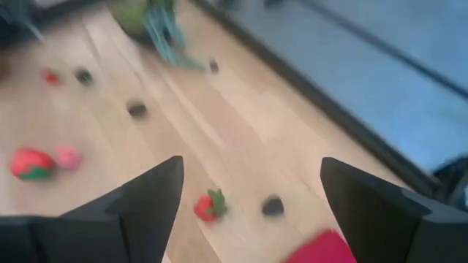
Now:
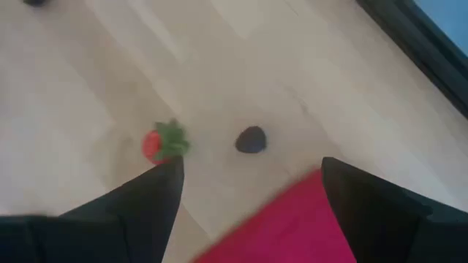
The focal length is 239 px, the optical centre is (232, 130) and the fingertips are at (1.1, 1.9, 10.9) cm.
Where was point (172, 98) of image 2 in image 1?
[218, 174]
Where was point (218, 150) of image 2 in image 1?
[249, 213]
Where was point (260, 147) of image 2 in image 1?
[279, 212]
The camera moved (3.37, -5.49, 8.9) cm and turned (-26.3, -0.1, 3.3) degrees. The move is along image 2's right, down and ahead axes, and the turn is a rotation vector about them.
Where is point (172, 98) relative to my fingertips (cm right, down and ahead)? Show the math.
Same point in image 1: (218, 174)
Lens distortion: small
Without the rotation = (218, 174) rotated by (26.3, 0.1, -3.3) degrees = (217, 63)
Shift in x = 217 - 172 = 45 px
Pixels from centre = 217 - 232 = -15 px
Depth = (focal length × move right - pixels from centre × move ahead) / shift = (239 × 3.37 - (-15) × 8.9) / 45 = (805.43 - (-133.5)) / 45 = 938.93 / 45 = 20.9 cm
Right of the camera = (x - centre x) × depth / focal length = (172 - 232) × 20.9 / 239 = -5.2 cm
Down from the camera = (y - centre y) × depth / focal length = (98 - 130) × 20.9 / 239 = -2.8 cm
From the fingertips = (right, down, depth) - fingertips = (-5.2, -2.8, 20.9) - (1.1, 1.9, 10.9) = (-6.3, -4.7, 10.0) cm
Between the fingers? no
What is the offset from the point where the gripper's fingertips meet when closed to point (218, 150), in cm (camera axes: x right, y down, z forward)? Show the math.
Same point in image 1: (249, 213)
Lens distortion: small
Without the rotation = (249, 213) rotated by (26.3, 0.1, -3.3) degrees = (250, 99)
Shift in y = 99 - 150 = -51 px
Pixels from centre = 99 - 130 = -31 px
Depth = (focal length × move down - pixels from centre × move ahead) / shift = (239 × (-5.49) - (-31) × 8.9) / (-51) = (-1312.11 - (-275.9)) / (-51) = -1036.21 / (-51) = 20.3 cm
Right of the camera = (x - centre x) × depth / focal length = (218 - 232) × 20.3 / 239 = -1.2 cm
Down from the camera = (y - centre y) × depth / focal length = (150 - 130) × 20.3 / 239 = 1.7 cm
From the fingertips = (right, down, depth) - fingertips = (-1.2, 1.7, 20.3) - (1.1, 1.9, 10.9) = (-2.3, -0.2, 9.4) cm
Between the fingers? no
